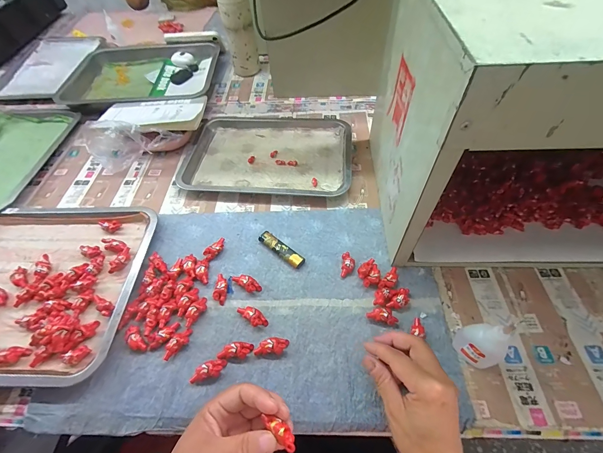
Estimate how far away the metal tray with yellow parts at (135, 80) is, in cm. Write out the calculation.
Edge pixels: (62, 85), (215, 68)
Actual size: about 39.0 cm
Size in pixels = sqrt((215 - 62)^2 + (85 - 68)^2) = 154 px
Focal length: about 290 px
Distance from the camera = focal length * actual size / size in pixels = 290 * 39.0 / 154 = 73.4 cm
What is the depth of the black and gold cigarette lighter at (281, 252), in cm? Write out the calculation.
Edge pixels: (261, 234), (302, 265)
Actual size: about 7.9 cm
Size in pixels = sqrt((302 - 261)^2 + (265 - 234)^2) = 51 px
Distance from the camera = focal length * actual size / size in pixels = 290 * 7.9 / 51 = 44.9 cm
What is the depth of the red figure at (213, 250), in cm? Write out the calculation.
Edge pixels: (203, 255), (225, 239)
Actual size: about 4.1 cm
Size in pixels = sqrt((225 - 203)^2 + (255 - 239)^2) = 27 px
Distance from the camera = focal length * actual size / size in pixels = 290 * 4.1 / 27 = 44.0 cm
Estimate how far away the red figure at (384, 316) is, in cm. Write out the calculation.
Edge pixels: (366, 313), (398, 321)
Actual size: about 4.3 cm
Size in pixels = sqrt((398 - 366)^2 + (321 - 313)^2) = 33 px
Distance from the camera = focal length * actual size / size in pixels = 290 * 4.3 / 33 = 37.8 cm
